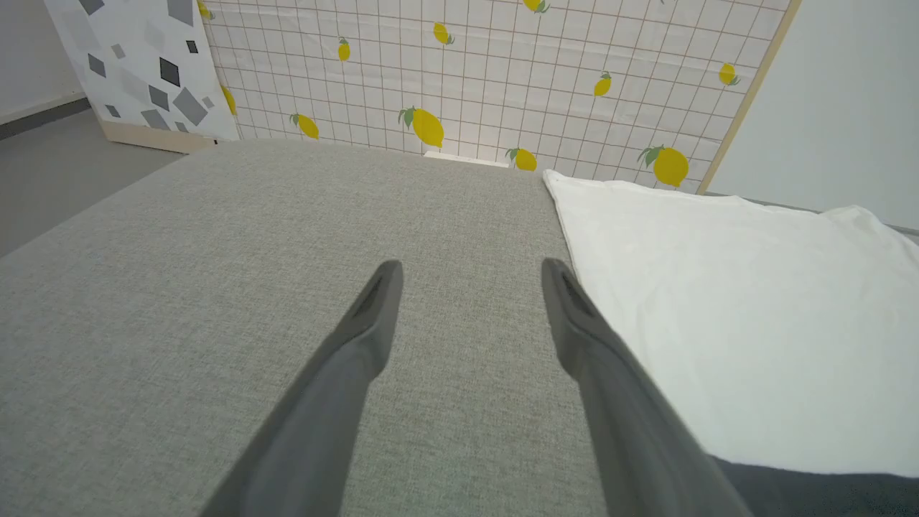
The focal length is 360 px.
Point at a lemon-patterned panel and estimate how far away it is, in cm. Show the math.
Location: (502, 72)
Endpoints: (233, 96), (747, 96)
Size in the image = 747 − 233 = 514 px
Physical size ≈ 117.6 cm
Distance = focal length × physical size ÷ size in the image = 360 × 117.6 ÷ 514 = 82.4 cm
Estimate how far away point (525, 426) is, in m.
0.16
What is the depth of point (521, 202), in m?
0.32
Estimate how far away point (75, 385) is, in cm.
16.7
